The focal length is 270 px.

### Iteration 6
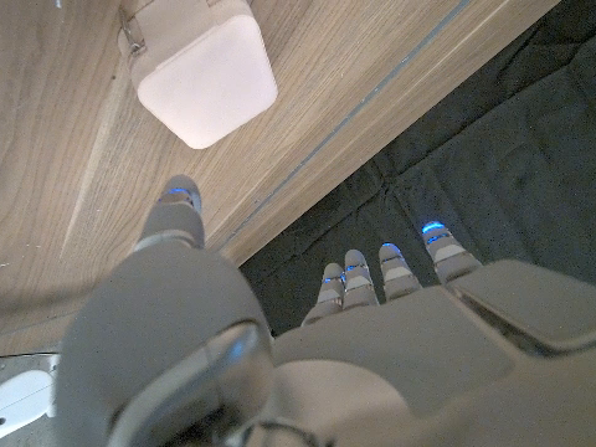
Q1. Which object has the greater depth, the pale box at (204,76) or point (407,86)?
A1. Point (407,86)

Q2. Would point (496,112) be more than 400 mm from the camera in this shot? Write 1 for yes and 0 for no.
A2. 1

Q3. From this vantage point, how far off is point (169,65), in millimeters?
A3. 190 mm

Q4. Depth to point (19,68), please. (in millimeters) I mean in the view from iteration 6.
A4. 183 mm


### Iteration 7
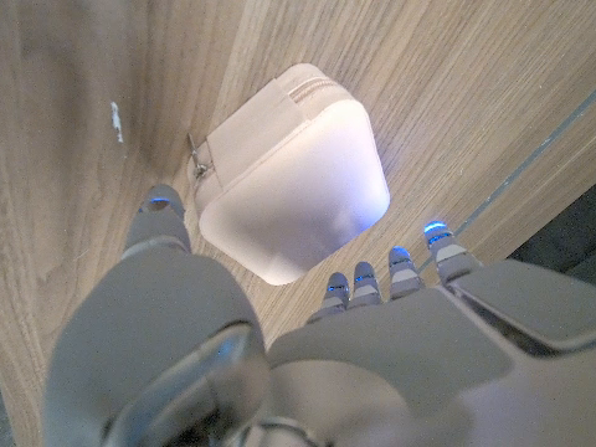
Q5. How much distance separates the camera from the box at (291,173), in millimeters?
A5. 137 mm

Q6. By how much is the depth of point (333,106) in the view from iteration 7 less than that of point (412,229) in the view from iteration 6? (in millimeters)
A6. 666 mm

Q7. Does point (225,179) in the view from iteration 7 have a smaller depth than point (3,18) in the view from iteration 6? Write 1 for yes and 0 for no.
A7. 1


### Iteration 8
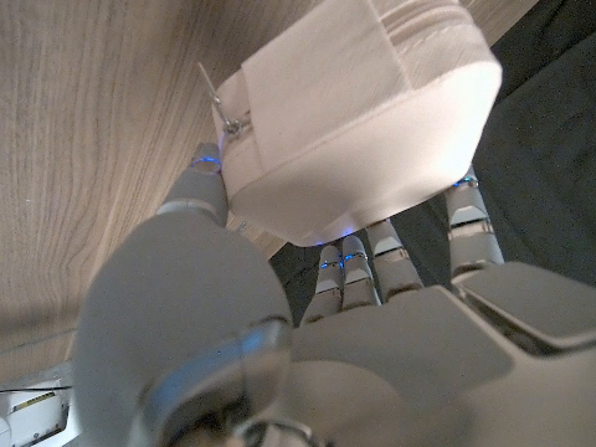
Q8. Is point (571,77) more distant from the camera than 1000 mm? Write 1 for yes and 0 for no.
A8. 0

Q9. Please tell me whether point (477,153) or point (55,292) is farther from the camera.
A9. Point (477,153)

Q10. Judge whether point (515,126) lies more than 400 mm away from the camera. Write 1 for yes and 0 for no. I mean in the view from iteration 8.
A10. 1

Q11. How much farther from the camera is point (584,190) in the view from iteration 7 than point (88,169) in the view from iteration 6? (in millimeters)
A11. 212 mm

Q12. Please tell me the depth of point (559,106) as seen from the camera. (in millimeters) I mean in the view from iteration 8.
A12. 545 mm

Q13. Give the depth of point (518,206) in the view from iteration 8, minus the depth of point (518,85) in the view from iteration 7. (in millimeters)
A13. 344 mm

